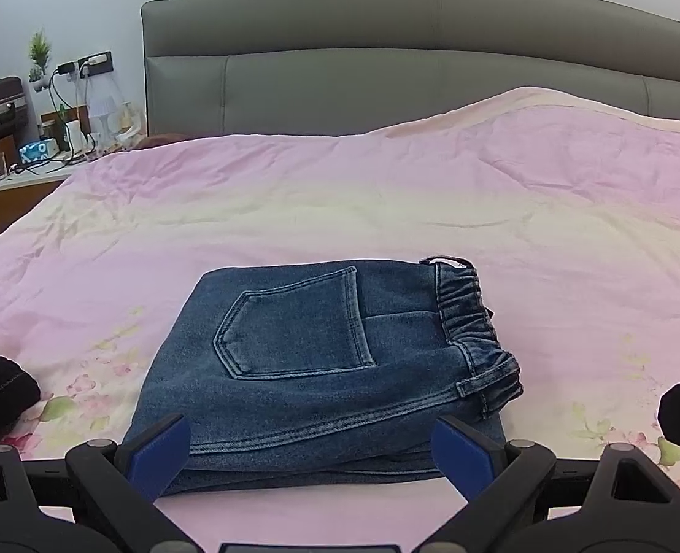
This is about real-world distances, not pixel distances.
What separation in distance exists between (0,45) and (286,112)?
1.619 meters

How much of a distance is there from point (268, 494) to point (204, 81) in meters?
1.437

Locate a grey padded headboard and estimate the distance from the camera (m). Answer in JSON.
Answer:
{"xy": [430, 54], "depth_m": 1.235}

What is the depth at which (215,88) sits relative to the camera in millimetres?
1414

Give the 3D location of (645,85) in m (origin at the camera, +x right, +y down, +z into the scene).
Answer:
(0.973, -0.616, 1.097)

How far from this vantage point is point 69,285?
0.639 meters

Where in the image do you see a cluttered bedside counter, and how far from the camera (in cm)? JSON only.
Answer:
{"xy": [24, 181], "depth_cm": 144.8}

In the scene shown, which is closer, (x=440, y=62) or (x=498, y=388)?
(x=498, y=388)

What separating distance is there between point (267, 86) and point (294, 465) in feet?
4.213

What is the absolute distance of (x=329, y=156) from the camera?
3.394 feet

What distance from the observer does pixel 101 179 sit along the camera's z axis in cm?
100.0

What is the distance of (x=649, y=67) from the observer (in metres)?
1.086

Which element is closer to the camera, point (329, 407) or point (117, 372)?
point (329, 407)

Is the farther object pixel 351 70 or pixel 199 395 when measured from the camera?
pixel 351 70

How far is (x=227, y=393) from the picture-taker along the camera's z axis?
1.349 feet

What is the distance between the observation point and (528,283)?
1.998 ft

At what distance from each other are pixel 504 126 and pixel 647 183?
39.2 centimetres

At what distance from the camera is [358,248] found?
0.699 metres

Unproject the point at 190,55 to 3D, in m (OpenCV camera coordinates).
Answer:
(-0.521, -0.801, 1.420)
